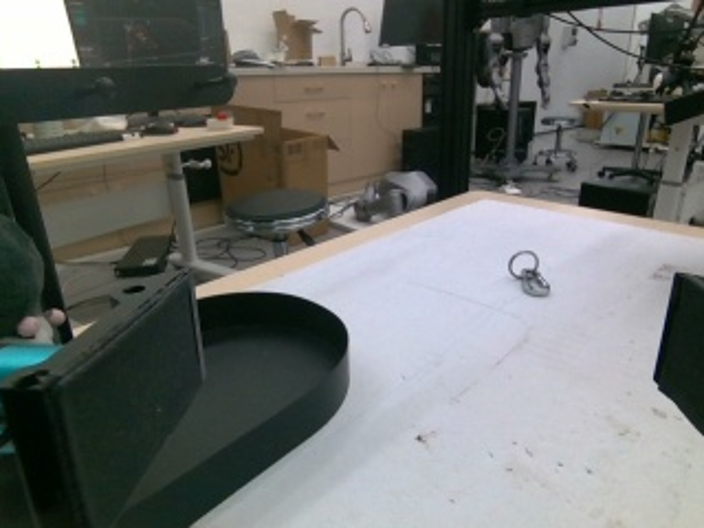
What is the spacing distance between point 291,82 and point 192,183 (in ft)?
3.003

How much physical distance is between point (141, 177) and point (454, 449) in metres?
1.991

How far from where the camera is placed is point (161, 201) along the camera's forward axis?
1.994m

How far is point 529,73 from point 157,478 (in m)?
4.647

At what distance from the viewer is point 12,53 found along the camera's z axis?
55.03 inches

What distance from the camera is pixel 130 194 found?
1860mm

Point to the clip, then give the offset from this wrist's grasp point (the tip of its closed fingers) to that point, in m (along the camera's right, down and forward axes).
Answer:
(526,271), offset (0.156, 0.001, 0.350)

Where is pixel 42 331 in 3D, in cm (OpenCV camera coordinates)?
(-15.7, 3.4, 25.0)

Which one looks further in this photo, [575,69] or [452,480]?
[575,69]

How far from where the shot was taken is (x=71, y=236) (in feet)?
5.558

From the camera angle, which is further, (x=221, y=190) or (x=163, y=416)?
(x=221, y=190)

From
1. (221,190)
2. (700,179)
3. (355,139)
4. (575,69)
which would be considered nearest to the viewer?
(700,179)

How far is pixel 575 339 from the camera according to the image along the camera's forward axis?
1.159 feet

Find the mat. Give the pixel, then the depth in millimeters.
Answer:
(575, 386), 301 millimeters

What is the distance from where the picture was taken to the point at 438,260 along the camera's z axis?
0.510 meters

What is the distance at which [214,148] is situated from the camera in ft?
8.142

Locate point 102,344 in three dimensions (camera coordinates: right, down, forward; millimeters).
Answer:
(-33, 11, 66)

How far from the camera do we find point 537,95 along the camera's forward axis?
4289mm

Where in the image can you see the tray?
(333, 364)

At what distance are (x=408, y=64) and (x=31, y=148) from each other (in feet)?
9.451
